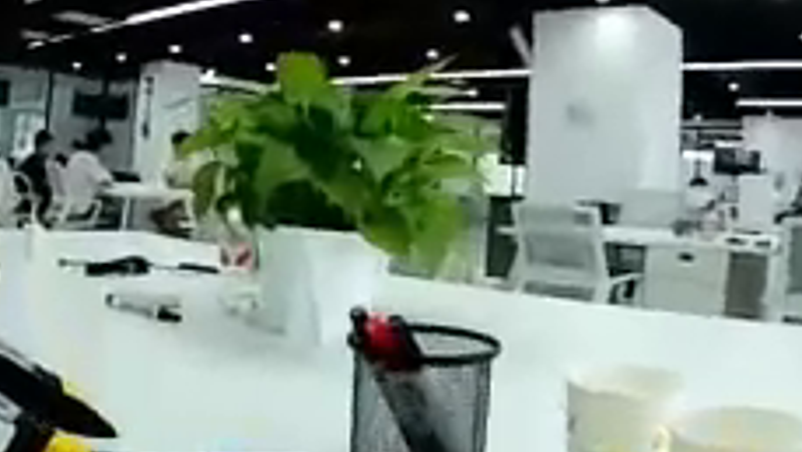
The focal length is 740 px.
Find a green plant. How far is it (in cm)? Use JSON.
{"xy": [295, 155], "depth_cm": 78.1}
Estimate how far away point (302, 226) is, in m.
0.848
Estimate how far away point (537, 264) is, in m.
3.575
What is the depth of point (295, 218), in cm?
84.6
